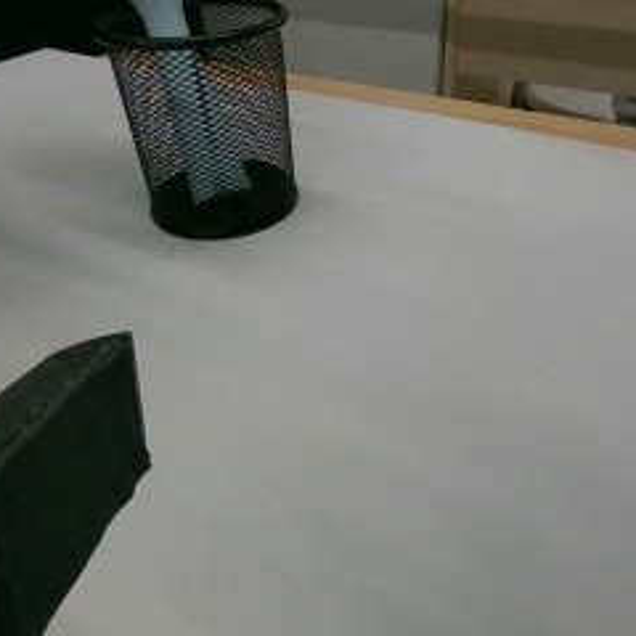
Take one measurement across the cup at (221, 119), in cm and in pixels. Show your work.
Real size ≈ 7.7 cm
Opposite edges: (127, 124), (288, 116)
Apparent size = √((288 - 127)² + (124 - 116)²) = 161 px
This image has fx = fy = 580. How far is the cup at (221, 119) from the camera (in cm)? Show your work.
Distance from the camera = focal length · real size / apparent size = 580 · 7.7 / 161 = 27.7 cm
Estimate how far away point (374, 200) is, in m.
0.325
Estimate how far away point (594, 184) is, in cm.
33.3
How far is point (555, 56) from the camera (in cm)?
132.7
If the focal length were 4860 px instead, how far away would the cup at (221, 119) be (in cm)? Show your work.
Distance from the camera = focal length · real size / apparent size = 4860 · 7.7 / 161 = 232.4 cm
